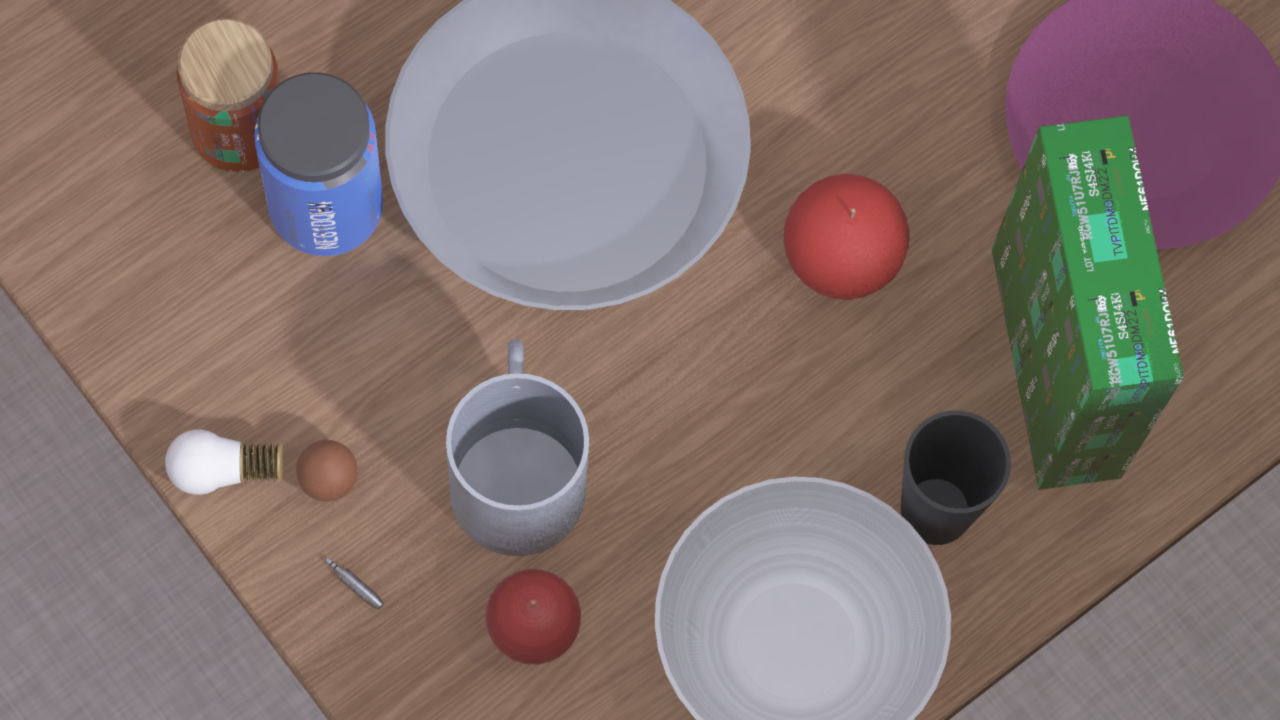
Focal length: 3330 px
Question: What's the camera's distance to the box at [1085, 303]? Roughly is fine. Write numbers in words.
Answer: One hundred ninety-seven centimetres.

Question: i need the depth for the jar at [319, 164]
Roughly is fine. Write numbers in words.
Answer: Two hundred six centimetres.

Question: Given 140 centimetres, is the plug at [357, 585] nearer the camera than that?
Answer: No.

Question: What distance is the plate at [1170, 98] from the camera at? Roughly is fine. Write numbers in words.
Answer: Two hundred twenty-five centimetres.

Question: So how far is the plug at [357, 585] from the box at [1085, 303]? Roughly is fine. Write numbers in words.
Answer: Fifty centimetres.

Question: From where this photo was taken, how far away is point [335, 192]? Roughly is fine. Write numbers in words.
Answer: Two hundred nine centimetres.

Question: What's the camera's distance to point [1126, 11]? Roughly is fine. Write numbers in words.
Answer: Two hundred twenty-six centimetres.

